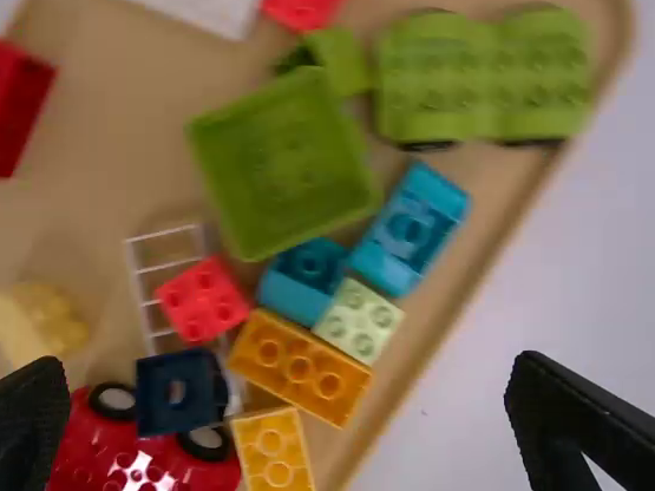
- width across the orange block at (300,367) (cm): 3.6
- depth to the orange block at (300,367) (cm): 22.0
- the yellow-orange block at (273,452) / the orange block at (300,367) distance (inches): 1.8
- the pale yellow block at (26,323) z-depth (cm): 21.5
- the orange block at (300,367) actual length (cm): 6.4
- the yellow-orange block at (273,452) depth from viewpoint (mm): 223
